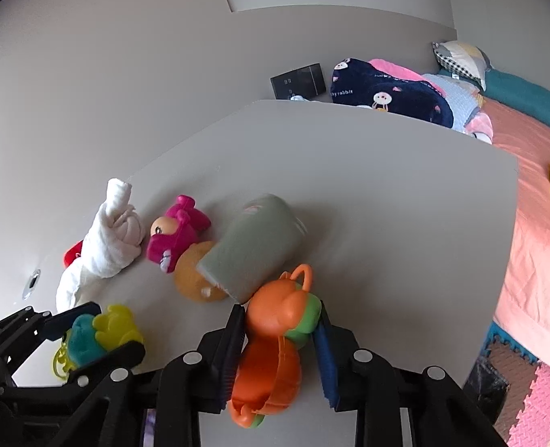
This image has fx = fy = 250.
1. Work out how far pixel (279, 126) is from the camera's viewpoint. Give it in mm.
341 mm
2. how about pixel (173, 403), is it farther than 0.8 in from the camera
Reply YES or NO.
YES
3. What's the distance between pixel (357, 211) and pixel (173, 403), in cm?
17.1 cm
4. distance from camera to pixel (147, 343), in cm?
14.3 cm
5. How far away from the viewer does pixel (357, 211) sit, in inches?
7.2 in
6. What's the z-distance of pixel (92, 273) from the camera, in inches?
7.1 in
